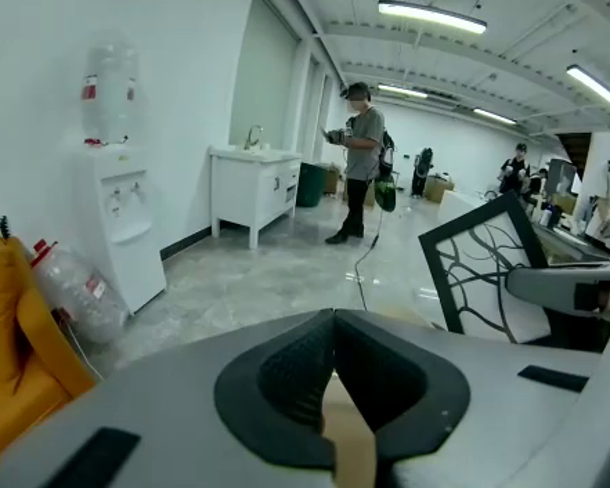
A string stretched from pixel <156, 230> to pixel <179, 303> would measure 0.57 m.
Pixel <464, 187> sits 4.46 m from the camera.
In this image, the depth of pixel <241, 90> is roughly 1.77 m.
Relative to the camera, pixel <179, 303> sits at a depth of 1.18 m.
